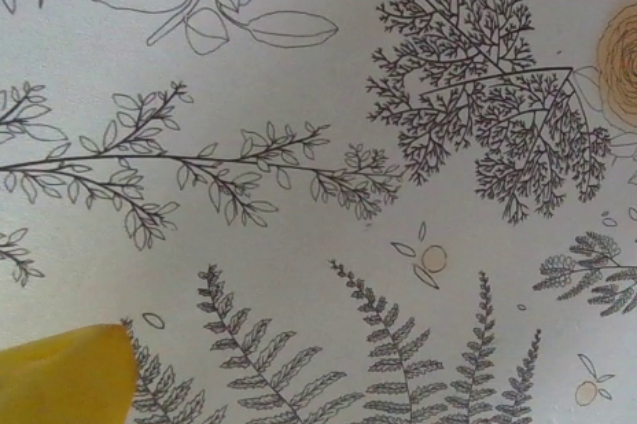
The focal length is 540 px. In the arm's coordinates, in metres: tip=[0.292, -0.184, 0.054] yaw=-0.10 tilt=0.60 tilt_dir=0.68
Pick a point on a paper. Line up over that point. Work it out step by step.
Paper: at (401, 114)
Spot straight below the gripper: (327, 286)
Error right in the picture ≈ 0.019 m
Error up in the picture ≈ 0.041 m
Picture right, in the arm's axes = (cos(yaw), sin(yaw)) = (cos(-0.10), sin(-0.10)) = (0.995, -0.100)
Picture up, in the arm's axes = (-sin(yaw), cos(yaw)) = (0.100, 0.995)
Move = error right × picture right + error up × picture up = 0.019 × (0.995, -0.100) + 0.041 × (0.100, 0.995) = (0.023, 0.039) m
Target = tip + move = (0.292, -0.184) + (0.023, 0.039) = (0.315, -0.145) m
Length of the move = √(0.023² + 0.039²) = 0.045 m
Lined up before moving (within 0.02 m)? 0.045 ≥ 0.02, so no
